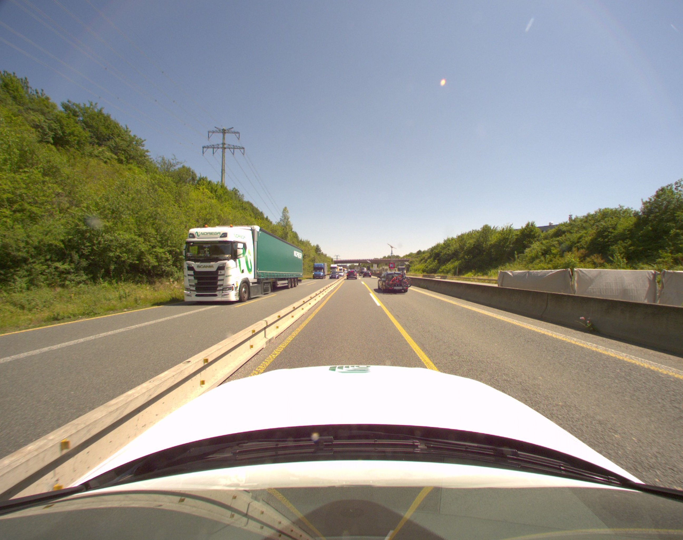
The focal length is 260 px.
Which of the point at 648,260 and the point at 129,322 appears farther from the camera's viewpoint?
the point at 648,260

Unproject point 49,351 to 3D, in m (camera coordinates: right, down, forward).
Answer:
(-5.86, 1.62, 5.05)

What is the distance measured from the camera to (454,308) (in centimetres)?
1026

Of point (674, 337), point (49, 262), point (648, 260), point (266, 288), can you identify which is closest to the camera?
point (674, 337)

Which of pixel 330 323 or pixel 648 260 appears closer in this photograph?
pixel 330 323

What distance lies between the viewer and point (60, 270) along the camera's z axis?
36.6 ft

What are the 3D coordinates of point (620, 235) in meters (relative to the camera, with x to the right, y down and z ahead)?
(34.27, -4.03, 31.95)

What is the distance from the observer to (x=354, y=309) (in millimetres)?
10070

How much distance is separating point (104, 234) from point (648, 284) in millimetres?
25694

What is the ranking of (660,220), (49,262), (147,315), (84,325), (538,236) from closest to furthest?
(84,325)
(147,315)
(49,262)
(660,220)
(538,236)

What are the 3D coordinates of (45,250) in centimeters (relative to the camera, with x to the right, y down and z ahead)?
(-1289, -78, 1095)

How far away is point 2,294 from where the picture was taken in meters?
9.28

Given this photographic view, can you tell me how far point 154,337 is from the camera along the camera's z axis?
608 cm

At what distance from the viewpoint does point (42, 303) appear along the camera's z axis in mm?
9470

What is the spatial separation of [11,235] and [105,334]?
734 cm

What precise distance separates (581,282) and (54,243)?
22.0 metres

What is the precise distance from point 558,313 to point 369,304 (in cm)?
653

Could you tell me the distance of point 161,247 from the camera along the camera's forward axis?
16.9 m

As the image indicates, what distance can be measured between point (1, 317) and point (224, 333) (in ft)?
25.8

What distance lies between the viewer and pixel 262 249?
1572 cm

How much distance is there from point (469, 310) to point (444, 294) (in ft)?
20.8

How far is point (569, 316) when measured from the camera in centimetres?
704

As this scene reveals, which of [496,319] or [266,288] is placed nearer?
[496,319]
